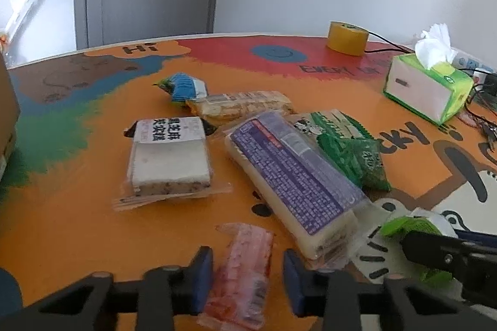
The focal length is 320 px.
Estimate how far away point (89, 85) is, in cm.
33.3
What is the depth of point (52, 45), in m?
1.452
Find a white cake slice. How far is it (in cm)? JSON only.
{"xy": [169, 160], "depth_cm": 19.9}
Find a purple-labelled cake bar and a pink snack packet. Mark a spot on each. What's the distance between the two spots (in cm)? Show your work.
Purple-labelled cake bar: at (291, 173), depth ≈ 19.5 cm
Pink snack packet: at (246, 280), depth ≈ 13.5 cm
Gap in the image plane ≈ 5.5 cm
Depth gap = 19.5 - 13.5 = 6.0 cm
Total distance = √(gap in the image plane² + depth gap²) = √(5.5² + 6.0²) = 8.1 cm
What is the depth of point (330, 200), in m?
0.180
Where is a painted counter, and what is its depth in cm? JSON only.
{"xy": [89, 220], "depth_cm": 18.3}
